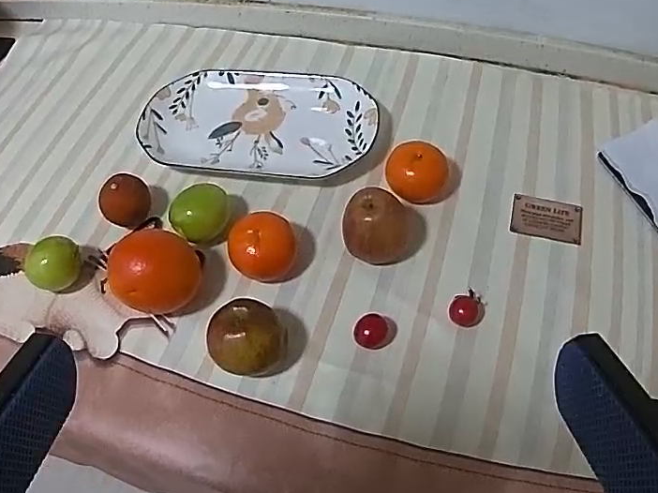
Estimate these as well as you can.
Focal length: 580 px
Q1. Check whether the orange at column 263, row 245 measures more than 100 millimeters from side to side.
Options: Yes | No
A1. No

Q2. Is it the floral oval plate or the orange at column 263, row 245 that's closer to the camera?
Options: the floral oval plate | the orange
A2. the orange

